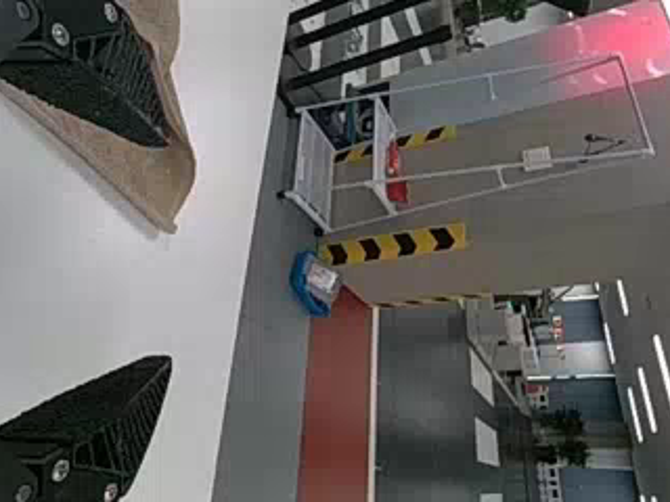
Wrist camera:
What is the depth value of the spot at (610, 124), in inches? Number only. 81.5
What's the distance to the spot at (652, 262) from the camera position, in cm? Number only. 226.3
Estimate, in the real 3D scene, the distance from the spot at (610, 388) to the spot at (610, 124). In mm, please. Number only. 11811
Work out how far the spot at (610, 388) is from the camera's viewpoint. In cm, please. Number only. 1148.1
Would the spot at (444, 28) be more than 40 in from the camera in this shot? Yes
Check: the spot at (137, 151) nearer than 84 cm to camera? Yes
